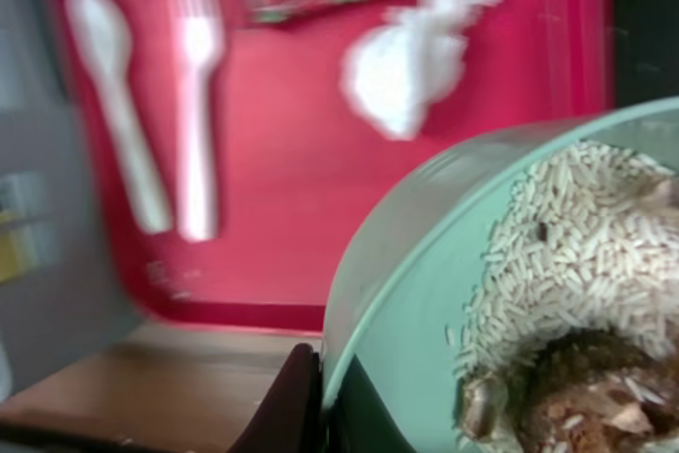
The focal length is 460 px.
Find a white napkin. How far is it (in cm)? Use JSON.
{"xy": [403, 59], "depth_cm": 20.9}
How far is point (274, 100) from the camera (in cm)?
26.4
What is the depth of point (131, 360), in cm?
35.6
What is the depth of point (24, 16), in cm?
27.5
